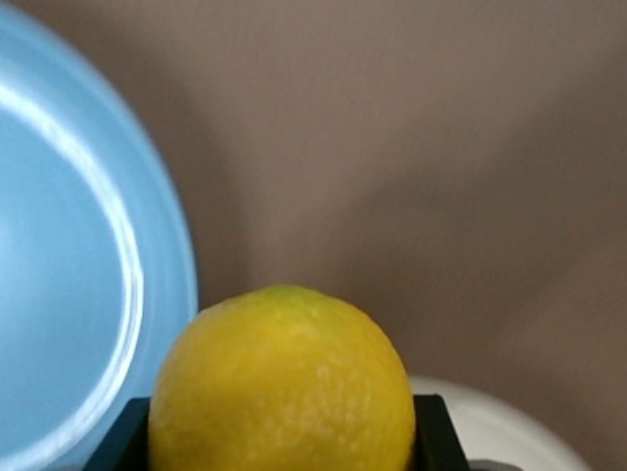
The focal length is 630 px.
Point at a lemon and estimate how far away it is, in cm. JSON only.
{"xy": [285, 429], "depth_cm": 11.7}
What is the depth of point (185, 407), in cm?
12.6
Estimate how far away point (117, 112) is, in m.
0.187
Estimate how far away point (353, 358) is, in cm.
12.9
